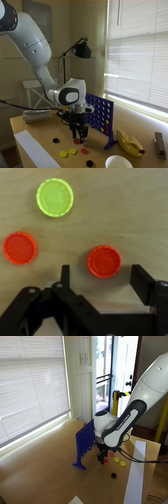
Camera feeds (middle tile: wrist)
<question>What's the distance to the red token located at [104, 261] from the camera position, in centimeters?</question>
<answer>16.6</answer>
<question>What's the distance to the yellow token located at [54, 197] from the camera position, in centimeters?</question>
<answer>15.2</answer>
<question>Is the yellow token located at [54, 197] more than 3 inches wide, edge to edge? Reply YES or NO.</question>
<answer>NO</answer>
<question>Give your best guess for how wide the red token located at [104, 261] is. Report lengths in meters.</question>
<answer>0.032</answer>
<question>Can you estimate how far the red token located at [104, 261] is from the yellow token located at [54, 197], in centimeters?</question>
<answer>7.6</answer>
